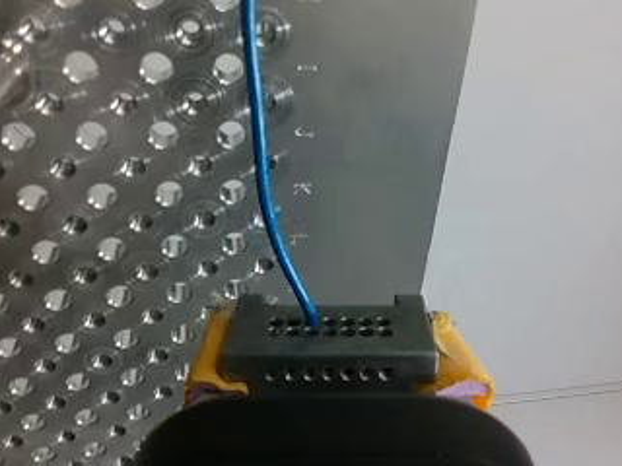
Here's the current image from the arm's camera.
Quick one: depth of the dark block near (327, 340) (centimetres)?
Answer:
It's 11.1 centimetres away.
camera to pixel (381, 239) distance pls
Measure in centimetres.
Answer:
21.1 centimetres from the camera.
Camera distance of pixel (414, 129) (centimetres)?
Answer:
Roughly 19.0 centimetres.
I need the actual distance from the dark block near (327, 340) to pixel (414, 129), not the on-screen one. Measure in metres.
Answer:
About 0.100 metres, straight-line.
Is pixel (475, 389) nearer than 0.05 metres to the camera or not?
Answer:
No.
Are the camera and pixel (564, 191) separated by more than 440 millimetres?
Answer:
Yes.
